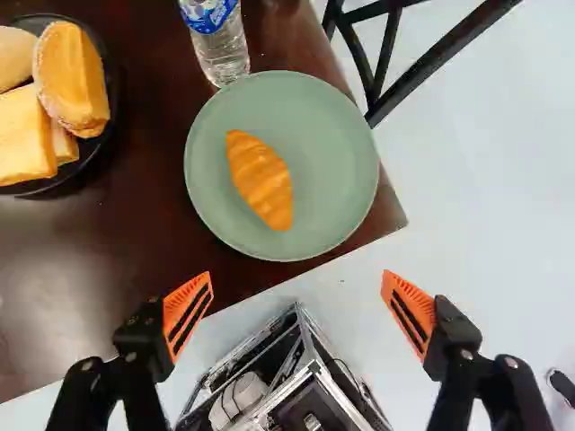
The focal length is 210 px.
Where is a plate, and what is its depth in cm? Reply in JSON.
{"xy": [337, 201], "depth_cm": 29.3}
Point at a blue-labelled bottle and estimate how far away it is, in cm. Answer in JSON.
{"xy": [222, 48], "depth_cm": 23.6}
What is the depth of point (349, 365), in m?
1.036
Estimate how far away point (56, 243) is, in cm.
27.3
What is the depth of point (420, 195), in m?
1.073
